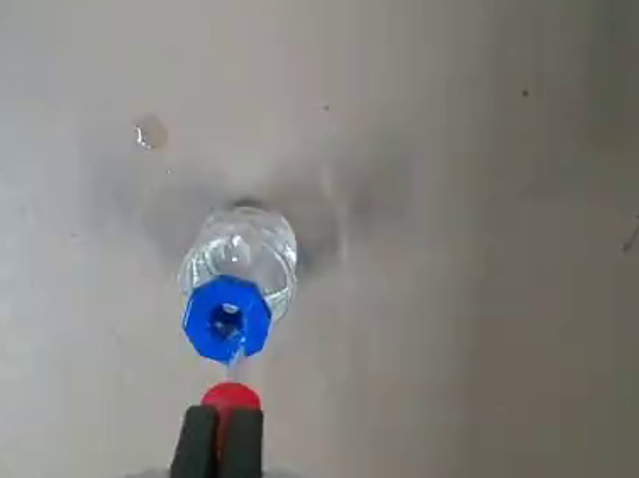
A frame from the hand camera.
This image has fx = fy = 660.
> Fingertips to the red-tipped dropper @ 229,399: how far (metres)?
0.010 metres, roughly.
